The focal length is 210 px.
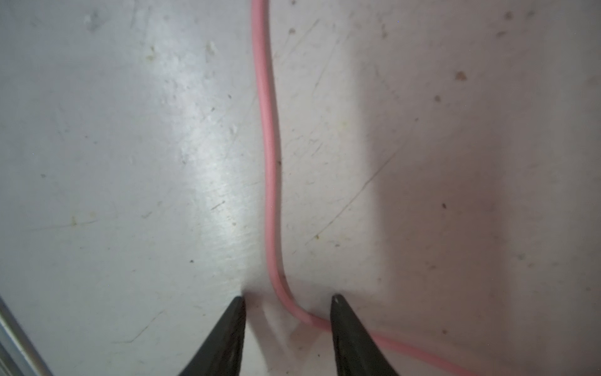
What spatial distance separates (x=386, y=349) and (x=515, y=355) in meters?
0.061

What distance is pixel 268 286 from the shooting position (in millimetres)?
96

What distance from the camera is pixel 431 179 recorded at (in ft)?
0.269

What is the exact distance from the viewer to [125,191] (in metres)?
0.088

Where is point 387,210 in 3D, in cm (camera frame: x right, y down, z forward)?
(4.0, 0.9, 8.6)

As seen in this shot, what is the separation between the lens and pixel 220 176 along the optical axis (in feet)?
0.279

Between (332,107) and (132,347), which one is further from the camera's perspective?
(132,347)

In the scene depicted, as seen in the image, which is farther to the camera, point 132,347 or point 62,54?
point 132,347

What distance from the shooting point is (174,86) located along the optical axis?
0.077 meters

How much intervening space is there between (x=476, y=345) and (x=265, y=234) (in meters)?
0.113

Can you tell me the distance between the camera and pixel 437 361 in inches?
4.06

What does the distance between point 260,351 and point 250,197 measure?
2.96 inches

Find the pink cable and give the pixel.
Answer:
[269, 163]

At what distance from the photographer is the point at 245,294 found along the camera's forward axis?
0.322ft

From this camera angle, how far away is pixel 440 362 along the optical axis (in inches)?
4.06

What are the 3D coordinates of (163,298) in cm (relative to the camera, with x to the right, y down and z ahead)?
(-5.9, 5.0, 10.0)

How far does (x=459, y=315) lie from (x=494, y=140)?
0.243 ft
